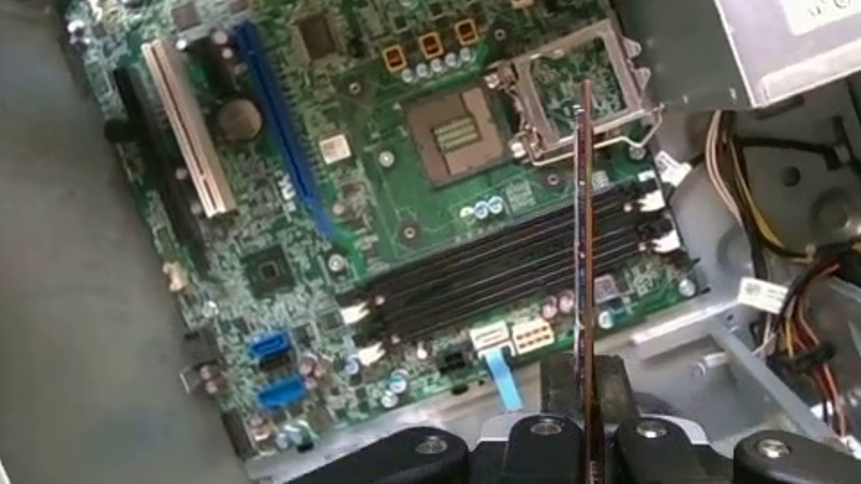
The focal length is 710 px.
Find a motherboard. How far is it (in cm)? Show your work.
Location: (339, 115)
Edge pixels: (150, 230), (639, 68)
Size in pixels = √((639 - 150)² + (230 - 68)²) = 515 px
Actual size ≈ 24.7 cm
Distance = focal length · actual size / size in pixels = 710 · 24.7 / 515 = 34.1 cm
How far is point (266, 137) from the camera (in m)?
0.34
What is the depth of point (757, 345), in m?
0.35
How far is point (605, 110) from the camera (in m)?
0.34
